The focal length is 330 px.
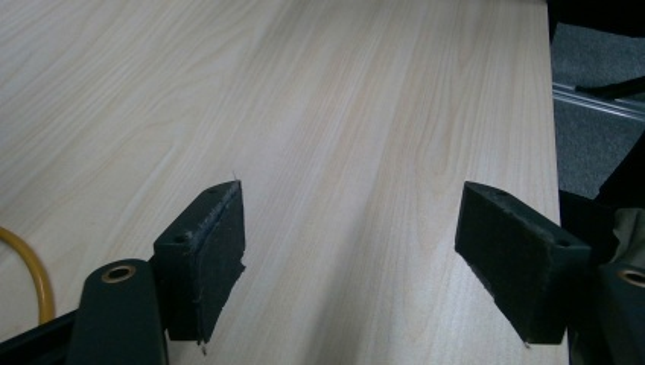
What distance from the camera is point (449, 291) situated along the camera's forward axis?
161 mm

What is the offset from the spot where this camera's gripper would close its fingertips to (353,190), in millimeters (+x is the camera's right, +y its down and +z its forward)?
(8, -3, 77)

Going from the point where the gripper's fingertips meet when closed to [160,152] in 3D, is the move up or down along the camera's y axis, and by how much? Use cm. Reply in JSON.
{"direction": "up", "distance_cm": 2.6}

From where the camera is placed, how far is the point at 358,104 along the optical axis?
0.227 meters

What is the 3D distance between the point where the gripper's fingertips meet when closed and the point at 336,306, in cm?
6.6

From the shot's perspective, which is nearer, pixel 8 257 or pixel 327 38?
pixel 8 257

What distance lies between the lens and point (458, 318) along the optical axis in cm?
15.4

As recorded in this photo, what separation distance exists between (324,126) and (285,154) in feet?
0.110

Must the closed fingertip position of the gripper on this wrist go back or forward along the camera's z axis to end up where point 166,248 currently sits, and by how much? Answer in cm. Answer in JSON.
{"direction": "back", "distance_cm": 4.7}

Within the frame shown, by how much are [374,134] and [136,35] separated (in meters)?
0.207

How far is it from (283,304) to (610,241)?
14.35 inches

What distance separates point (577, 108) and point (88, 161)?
1.469 meters

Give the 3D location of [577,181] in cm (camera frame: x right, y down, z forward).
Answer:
(78.3, -0.3, 100.7)

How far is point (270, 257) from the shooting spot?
167mm

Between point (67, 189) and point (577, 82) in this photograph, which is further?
point (577, 82)

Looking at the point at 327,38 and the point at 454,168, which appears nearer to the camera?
the point at 454,168

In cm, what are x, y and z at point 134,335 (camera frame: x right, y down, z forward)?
(-2.9, 2.3, 5.0)

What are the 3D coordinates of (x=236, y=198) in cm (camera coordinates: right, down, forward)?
(-2.4, 0.4, 9.3)

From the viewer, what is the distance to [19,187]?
0.184 m

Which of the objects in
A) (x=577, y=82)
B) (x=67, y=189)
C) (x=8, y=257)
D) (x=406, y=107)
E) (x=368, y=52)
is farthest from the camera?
(x=577, y=82)

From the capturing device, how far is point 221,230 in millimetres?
81

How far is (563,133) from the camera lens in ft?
3.659

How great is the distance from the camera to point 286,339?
147 millimetres

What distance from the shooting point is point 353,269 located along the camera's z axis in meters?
0.165

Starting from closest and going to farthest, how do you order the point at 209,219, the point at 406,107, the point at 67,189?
the point at 209,219, the point at 67,189, the point at 406,107

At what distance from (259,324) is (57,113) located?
19.3 centimetres

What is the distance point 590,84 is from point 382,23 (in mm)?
1416
